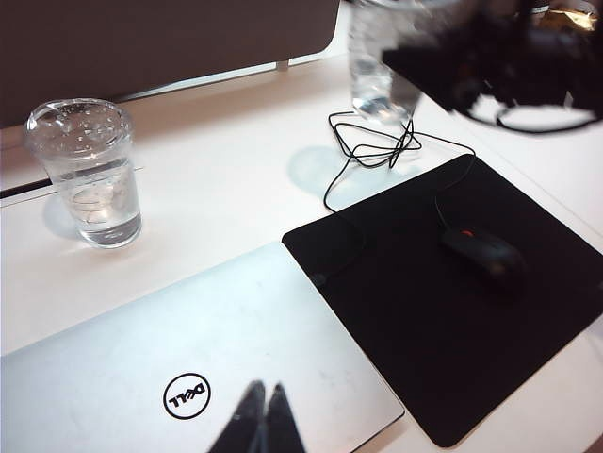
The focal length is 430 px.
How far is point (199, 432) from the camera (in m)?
0.363
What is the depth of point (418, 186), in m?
0.619
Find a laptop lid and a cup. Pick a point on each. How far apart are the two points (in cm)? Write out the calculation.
Laptop lid: pixel (114, 358), depth ~ 39.5 cm
Cup: pixel (373, 57), depth ~ 38.9 cm
Offset across the image ~ 36.3 cm
Depth offset = 39.5 - 38.9 = 0.6 cm
Total distance = sqrt(offset across the image**2 + depth offset**2) = sqrt(36.3**2 + 0.6**2) = 36.3 cm
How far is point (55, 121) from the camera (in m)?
0.401
